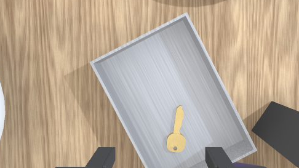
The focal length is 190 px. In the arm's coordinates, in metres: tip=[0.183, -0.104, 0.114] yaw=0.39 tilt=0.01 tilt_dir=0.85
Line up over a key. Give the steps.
Key: pixel (176, 134)
Spot straight below the gripper: (159, 122)
Gap right in the picture ≈ 0.016 m
Gap up in the picture ≈ -0.011 m
Picture right, in the arm's axes = (cos(yaw), sin(yaw)) = (cos(0.39), sin(0.39)) = (0.925, 0.380)
Picture up, in the arm's axes = (-sin(yaw), cos(yaw)) = (-0.380, 0.925)
Move = gap right × picture right + gap up × picture up = 0.016 × (0.925, 0.380) + (-0.011) × (-0.380, 0.925) = (0.019, -0.004) m
Target = tip + move = (0.183, -0.104) + (0.019, -0.004) = (0.202, -0.108) m
Length of the move = √(0.019² + (-0.004)²) = 0.019 m
Lined up already (within 0.02 m)? 0.019 < 0.02, so yes
